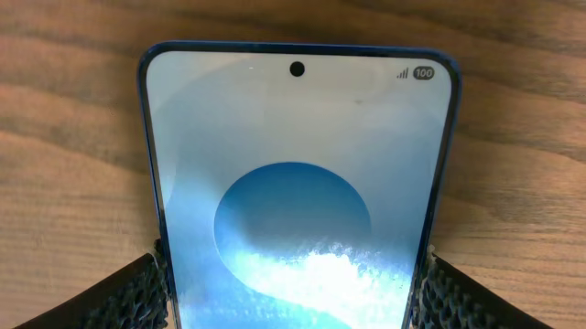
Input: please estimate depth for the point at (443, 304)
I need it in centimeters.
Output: 8.1
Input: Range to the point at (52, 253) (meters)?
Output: 0.098
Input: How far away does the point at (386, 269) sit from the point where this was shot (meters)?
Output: 0.086
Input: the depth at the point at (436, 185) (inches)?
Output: 3.0
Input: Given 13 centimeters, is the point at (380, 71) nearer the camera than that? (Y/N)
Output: Y
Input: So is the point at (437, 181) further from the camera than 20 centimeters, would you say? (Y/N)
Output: N
